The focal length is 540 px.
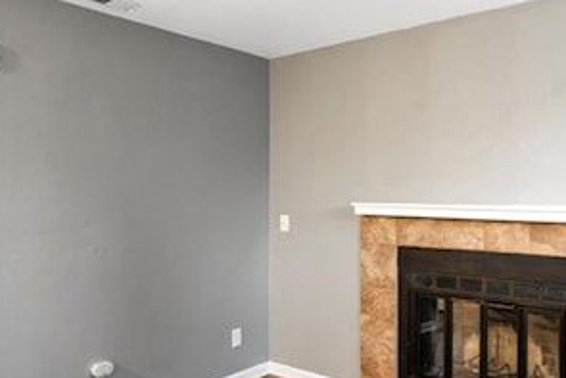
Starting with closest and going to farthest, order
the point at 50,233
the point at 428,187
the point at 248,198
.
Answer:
the point at 50,233, the point at 428,187, the point at 248,198

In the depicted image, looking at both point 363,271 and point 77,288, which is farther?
point 363,271

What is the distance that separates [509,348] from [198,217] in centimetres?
213

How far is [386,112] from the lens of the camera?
3.68 metres

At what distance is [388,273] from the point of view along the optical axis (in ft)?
11.7

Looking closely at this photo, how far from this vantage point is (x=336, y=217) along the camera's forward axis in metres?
3.90

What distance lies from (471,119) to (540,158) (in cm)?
46

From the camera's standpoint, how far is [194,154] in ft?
12.1

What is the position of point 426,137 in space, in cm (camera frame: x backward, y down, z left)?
(-350, -32, -90)

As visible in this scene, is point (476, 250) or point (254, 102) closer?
point (476, 250)

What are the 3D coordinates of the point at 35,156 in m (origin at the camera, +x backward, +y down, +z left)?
(-2.80, -0.17, 1.32)

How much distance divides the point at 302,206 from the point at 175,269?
1106 mm

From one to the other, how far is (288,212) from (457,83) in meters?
1.53

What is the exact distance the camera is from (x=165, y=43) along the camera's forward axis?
3516mm

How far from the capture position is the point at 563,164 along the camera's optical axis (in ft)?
9.87

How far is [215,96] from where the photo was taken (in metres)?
3.87

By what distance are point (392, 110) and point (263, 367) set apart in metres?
2.19

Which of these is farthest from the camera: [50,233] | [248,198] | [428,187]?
[248,198]

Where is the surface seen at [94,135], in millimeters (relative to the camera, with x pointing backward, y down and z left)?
(-3079, -305, 1099)

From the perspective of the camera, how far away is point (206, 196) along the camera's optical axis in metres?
3.78

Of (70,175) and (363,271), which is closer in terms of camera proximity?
(70,175)

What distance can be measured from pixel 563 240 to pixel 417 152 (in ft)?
3.31

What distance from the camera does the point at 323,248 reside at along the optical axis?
396 centimetres
